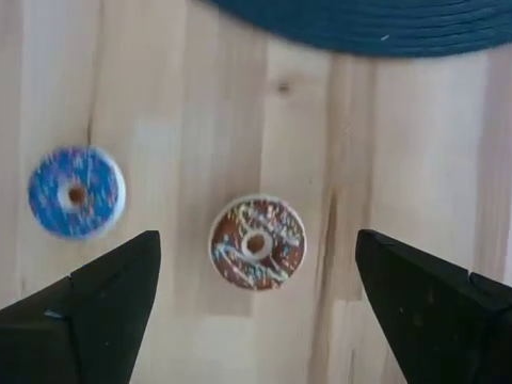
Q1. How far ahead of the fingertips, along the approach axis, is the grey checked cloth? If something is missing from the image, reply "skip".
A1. skip

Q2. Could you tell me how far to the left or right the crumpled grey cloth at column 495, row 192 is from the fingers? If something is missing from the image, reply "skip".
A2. skip

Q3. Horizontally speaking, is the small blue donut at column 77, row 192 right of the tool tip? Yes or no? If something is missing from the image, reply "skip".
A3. no

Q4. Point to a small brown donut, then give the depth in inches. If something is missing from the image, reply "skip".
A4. column 257, row 242, 6.9 inches

